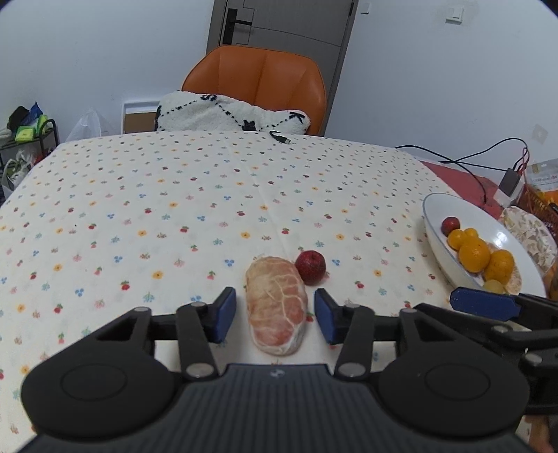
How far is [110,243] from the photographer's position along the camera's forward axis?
0.591 ft

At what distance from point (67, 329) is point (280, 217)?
20.3 cm

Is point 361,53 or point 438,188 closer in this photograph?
point 438,188

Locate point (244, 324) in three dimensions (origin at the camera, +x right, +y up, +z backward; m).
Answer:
(-0.020, -0.058, -0.155)

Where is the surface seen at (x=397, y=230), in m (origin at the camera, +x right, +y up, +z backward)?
(0.135, 0.002, -0.267)

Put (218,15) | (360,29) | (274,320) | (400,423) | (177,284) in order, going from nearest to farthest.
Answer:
1. (400,423)
2. (274,320)
3. (177,284)
4. (218,15)
5. (360,29)

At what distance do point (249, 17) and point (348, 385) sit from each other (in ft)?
5.443

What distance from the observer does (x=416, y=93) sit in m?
0.945

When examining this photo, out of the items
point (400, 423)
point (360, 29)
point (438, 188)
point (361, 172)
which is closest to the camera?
point (400, 423)

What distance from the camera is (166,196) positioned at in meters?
0.241

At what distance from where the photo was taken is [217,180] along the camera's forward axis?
27.9 cm

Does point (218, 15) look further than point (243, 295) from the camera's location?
Yes

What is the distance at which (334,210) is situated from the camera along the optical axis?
272mm

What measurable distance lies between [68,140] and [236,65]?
1.013m

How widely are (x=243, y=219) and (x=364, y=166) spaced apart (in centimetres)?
25.8

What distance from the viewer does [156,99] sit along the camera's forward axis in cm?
128.3

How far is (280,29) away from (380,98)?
0.724 metres

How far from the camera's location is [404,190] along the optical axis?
35.8 centimetres

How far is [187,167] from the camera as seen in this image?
0.955 feet

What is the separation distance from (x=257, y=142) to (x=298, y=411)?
0.388m

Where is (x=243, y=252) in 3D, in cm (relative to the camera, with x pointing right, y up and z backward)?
(-2.6, -1.5, -20.3)

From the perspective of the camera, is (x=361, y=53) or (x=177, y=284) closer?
(x=177, y=284)

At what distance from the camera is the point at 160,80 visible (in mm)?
1219
